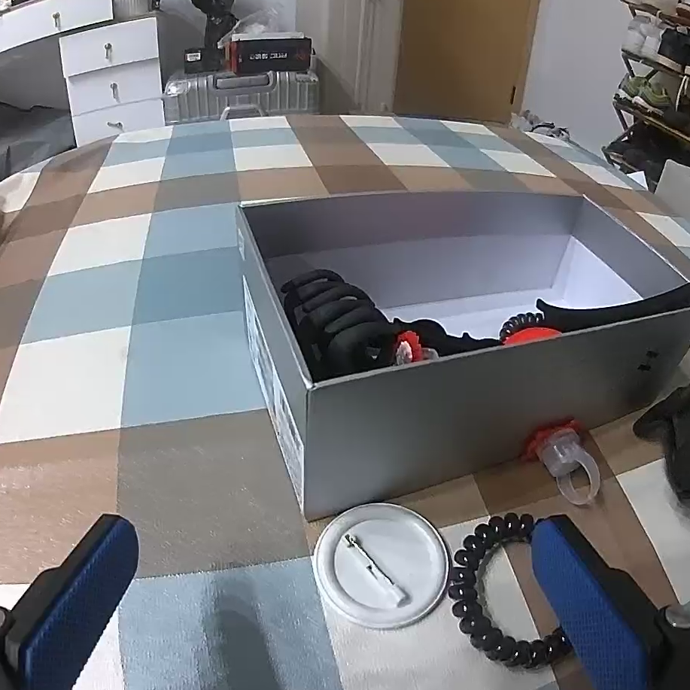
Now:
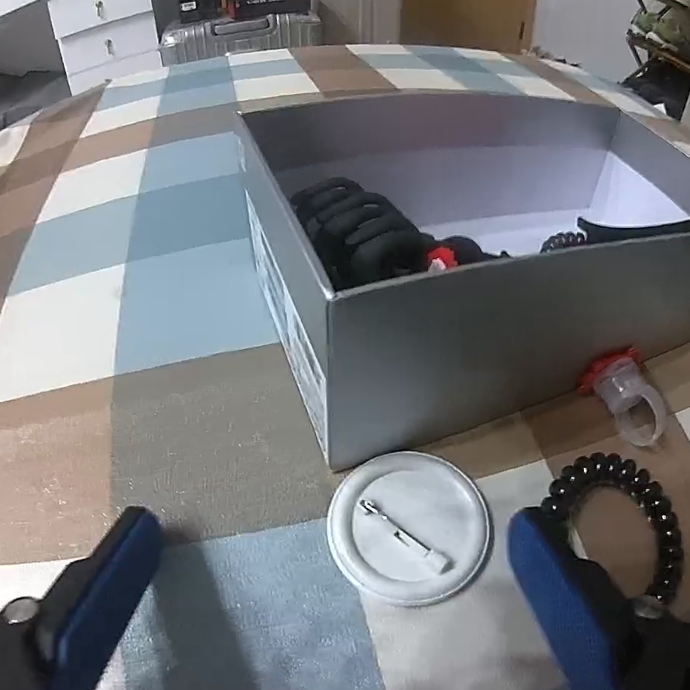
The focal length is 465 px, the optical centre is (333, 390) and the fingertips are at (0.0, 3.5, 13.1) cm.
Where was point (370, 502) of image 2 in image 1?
[353, 538]
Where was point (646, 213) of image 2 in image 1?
[602, 293]
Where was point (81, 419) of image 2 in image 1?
[90, 463]
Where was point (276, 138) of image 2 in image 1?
[270, 231]
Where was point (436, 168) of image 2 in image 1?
[411, 256]
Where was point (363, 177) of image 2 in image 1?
[345, 268]
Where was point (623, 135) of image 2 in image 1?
[585, 222]
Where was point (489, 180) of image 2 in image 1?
[459, 265]
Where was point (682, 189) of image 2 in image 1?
[636, 272]
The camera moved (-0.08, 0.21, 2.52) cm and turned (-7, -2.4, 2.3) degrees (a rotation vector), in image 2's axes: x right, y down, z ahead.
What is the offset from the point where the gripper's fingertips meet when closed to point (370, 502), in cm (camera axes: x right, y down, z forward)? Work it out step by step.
Same point in image 1: (353, 538)
Lens distortion: too large to triangulate
Depth ≈ 11.9 cm
Right of the camera = (x - centre x) × depth / focal length = (370 - 333) × 11.9 / 465 = 0.9 cm
Down from the camera = (y - centre y) × depth / focal length = (502 - 390) × 11.9 / 465 = 2.9 cm
From the fingertips = (right, down, depth) - fingertips = (0.9, 2.9, 11.9) - (0.0, 3.5, 13.1) = (0.9, -0.6, -1.2) cm
If I closed now, would that point be between the fingertips? yes
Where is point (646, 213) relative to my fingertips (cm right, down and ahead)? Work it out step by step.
Same point in image 1: (602, 293)
Lens distortion: too large to triangulate
Depth ≈ 17.2 cm
Right of the camera ≈ 14.9 cm
Down from the camera ≈ -8.4 cm
From the fingertips = (right, down, depth) - fingertips = (14.9, -8.4, 17.2) - (0.0, 3.5, 13.1) = (14.9, -11.9, 4.1) cm
If I closed now, would that point be between the fingertips? no
